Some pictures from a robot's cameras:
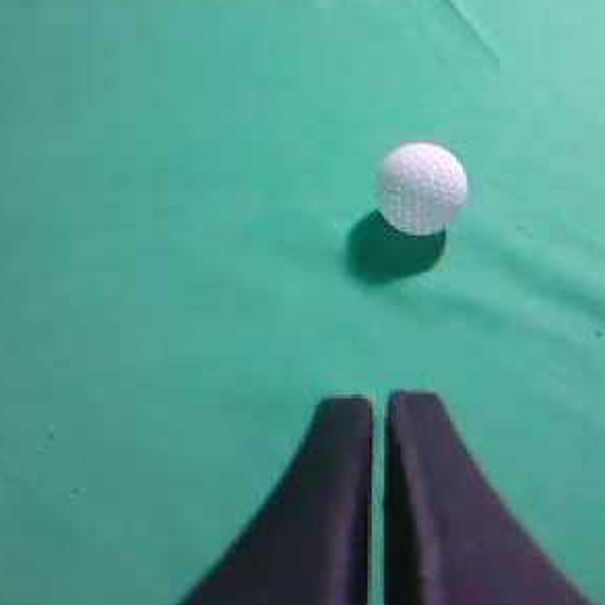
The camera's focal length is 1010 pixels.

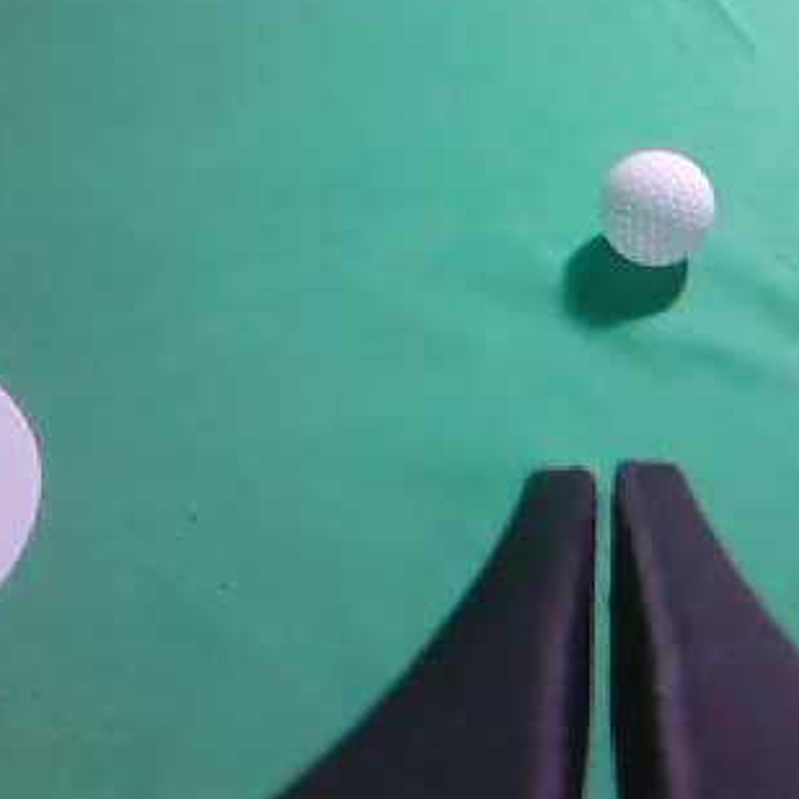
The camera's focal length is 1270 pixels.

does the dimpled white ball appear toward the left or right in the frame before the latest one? right
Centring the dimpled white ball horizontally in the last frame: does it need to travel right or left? left
